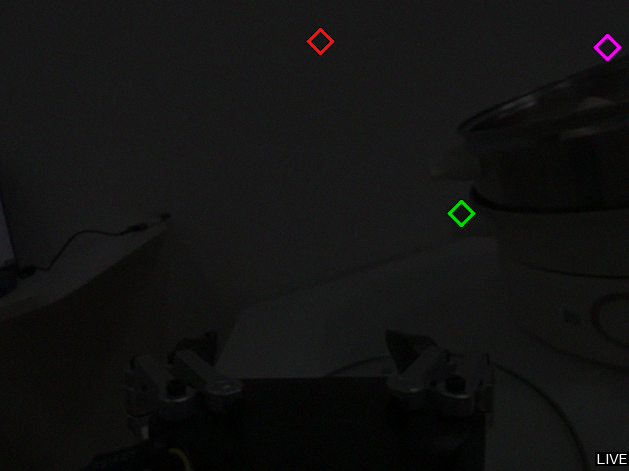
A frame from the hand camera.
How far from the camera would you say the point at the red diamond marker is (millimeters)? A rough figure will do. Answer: 678 mm
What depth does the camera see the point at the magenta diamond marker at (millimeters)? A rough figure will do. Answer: 663 mm
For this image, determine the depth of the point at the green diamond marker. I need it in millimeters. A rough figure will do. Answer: 448 mm
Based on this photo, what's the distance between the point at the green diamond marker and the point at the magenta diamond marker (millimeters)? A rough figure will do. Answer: 440 mm
